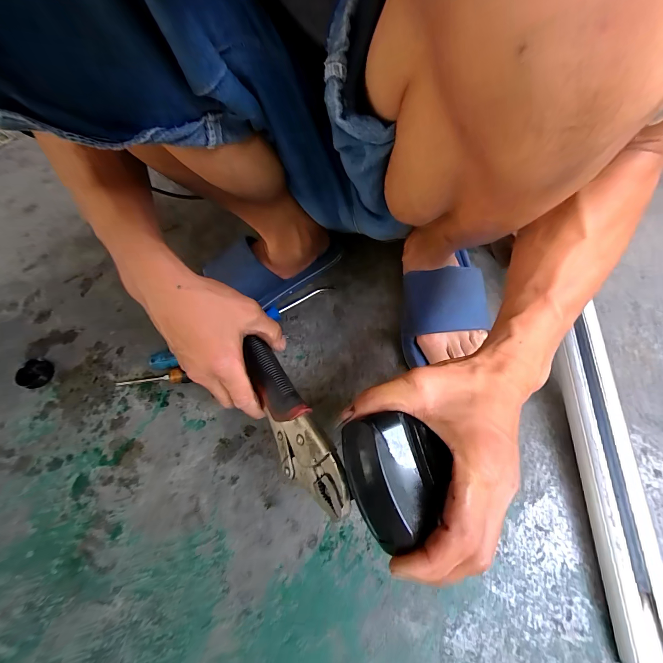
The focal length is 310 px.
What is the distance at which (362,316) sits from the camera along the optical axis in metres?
0.496

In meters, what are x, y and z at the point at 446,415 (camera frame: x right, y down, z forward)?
(0.072, 0.053, 0.194)

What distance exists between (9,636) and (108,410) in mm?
236

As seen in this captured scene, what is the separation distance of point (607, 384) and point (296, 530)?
0.400m

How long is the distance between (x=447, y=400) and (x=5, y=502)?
0.537 meters

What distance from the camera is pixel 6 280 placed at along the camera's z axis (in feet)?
2.012

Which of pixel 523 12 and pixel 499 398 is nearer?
pixel 523 12

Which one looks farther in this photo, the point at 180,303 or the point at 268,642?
the point at 268,642

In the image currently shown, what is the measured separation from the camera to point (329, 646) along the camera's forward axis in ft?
1.013

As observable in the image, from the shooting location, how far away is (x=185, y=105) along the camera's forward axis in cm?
18.9

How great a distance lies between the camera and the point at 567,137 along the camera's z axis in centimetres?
10.7

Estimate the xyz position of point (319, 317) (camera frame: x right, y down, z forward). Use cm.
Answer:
(-1.9, -2.2, 49.8)

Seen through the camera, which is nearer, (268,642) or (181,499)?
(268,642)

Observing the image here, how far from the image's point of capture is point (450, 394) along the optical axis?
201 mm

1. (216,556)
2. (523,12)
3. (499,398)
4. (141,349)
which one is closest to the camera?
(523,12)

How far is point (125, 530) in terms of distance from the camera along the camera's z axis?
36.9 cm

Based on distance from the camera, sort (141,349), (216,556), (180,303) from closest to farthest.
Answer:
(180,303) < (216,556) < (141,349)

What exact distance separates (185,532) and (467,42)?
1.553ft

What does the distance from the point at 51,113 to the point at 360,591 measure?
455 mm

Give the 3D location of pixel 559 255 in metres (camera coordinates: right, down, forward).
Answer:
(0.175, -0.058, 0.237)

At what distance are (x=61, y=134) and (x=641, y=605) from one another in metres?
0.581

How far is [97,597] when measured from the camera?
0.340m

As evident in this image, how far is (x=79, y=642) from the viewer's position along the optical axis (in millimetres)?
322
